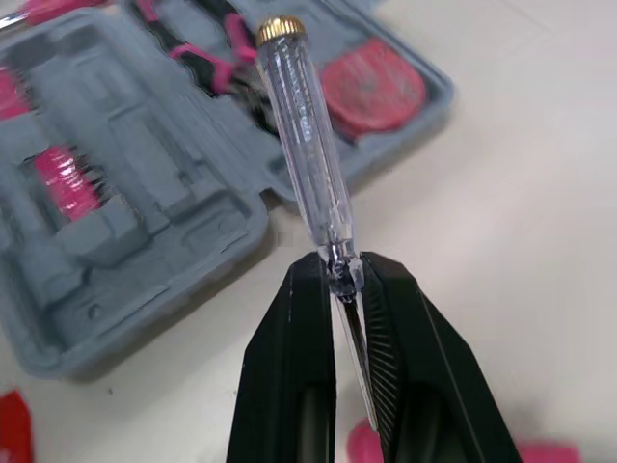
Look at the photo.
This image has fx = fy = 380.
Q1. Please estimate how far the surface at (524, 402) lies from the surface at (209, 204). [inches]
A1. Roughly 6.7 inches.

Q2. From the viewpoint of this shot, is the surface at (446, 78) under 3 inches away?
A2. No.

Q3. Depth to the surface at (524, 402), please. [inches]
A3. Roughly 6.2 inches.

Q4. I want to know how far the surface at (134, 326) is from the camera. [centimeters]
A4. Roughly 16.2 centimeters.

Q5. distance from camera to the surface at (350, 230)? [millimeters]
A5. Roughly 102 millimeters.

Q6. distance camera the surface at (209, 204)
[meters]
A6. Roughly 0.190 meters.

